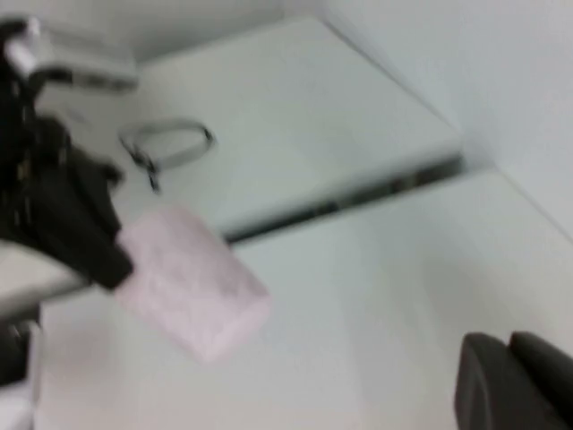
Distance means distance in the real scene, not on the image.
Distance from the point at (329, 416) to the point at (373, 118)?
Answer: About 512 millimeters
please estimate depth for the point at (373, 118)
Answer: About 884 millimeters
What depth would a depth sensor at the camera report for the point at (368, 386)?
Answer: About 552 millimeters
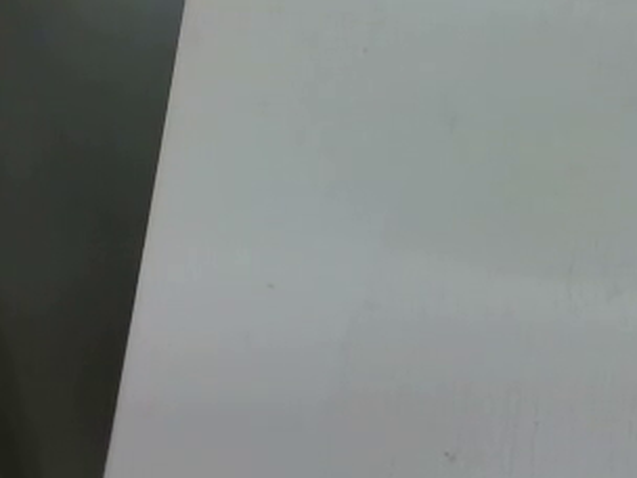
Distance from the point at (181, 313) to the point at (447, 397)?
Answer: About 73 millimeters
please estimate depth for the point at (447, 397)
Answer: About 314 millimeters
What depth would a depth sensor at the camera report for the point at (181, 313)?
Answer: About 334 millimeters
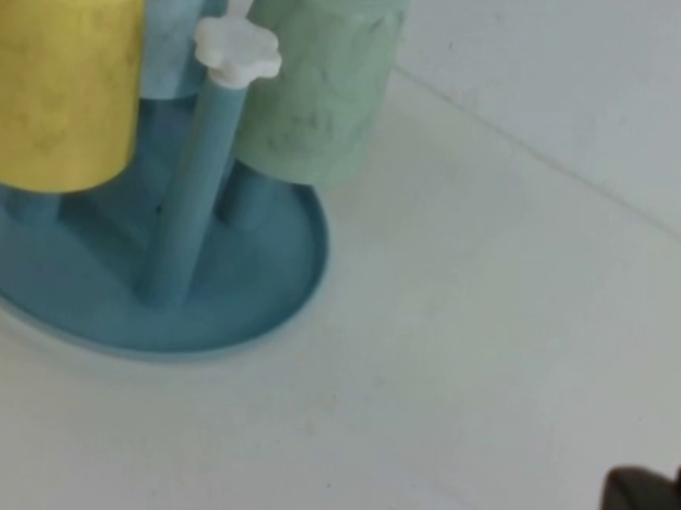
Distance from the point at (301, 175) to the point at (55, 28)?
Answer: About 137 millimeters
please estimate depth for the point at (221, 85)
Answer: About 342 millimeters
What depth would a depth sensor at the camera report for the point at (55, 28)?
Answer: About 324 millimeters
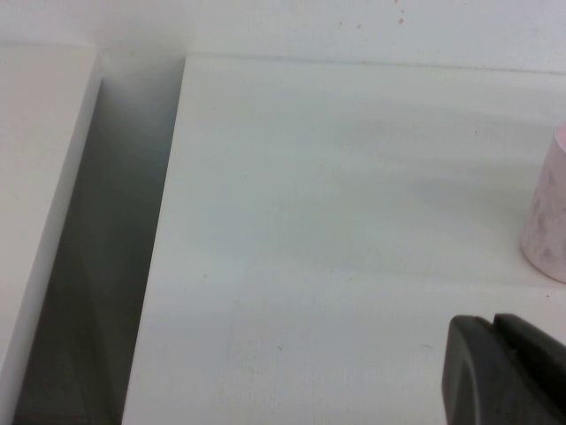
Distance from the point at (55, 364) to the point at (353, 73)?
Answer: About 715 millimeters
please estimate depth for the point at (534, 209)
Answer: About 358 millimeters
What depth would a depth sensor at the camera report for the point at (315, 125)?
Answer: About 485 millimeters
